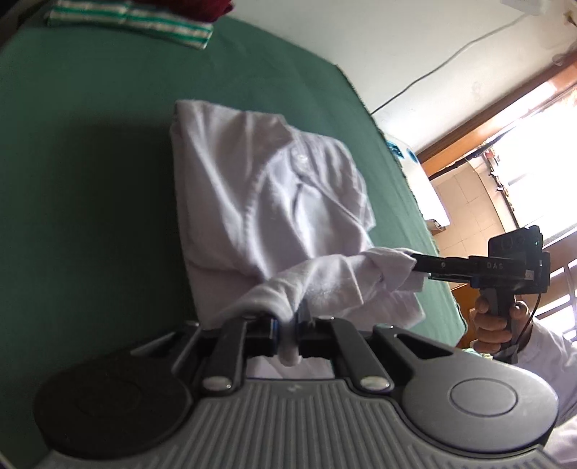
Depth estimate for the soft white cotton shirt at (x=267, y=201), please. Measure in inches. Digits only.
7.4

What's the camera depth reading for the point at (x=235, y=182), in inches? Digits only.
7.2

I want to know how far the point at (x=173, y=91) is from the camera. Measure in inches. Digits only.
9.1

